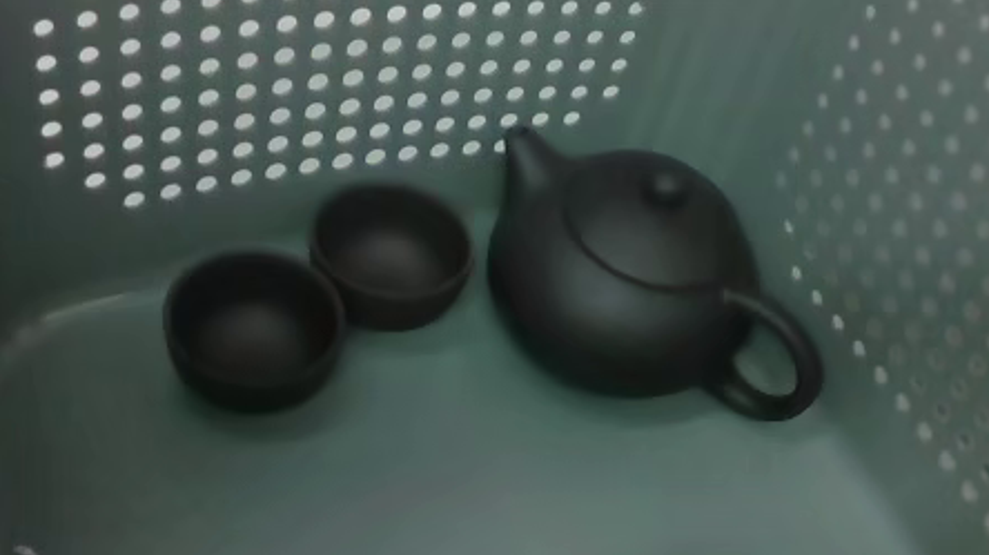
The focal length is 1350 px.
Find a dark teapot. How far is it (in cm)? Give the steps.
Location: (622, 259)
Edge pixels: (638, 396), (682, 164)
Apparent size = sqrt((682 - 638)**2 + (396 - 164)**2) = 236 px
Actual size ~ 6.8 cm
Distance = focal length * actual size / apparent size = 1350 * 6.8 / 236 = 38.9 cm
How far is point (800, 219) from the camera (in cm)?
40.3
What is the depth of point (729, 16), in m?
0.39
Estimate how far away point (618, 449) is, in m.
0.39
